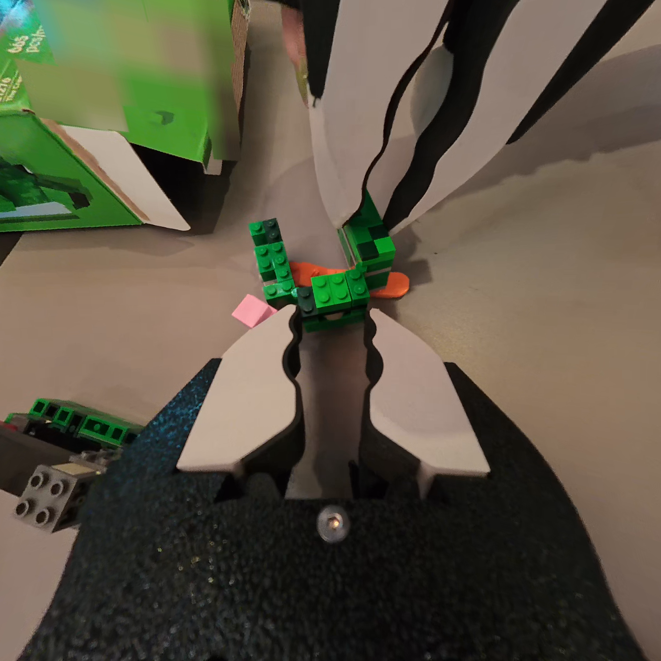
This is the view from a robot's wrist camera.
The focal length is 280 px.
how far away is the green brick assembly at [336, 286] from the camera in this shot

0.127 metres

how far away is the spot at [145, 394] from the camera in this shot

0.158 metres

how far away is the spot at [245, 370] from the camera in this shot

0.089 metres

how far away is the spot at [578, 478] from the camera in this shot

0.129 metres

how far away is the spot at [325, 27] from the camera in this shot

0.068 metres

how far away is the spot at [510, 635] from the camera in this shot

0.038 metres

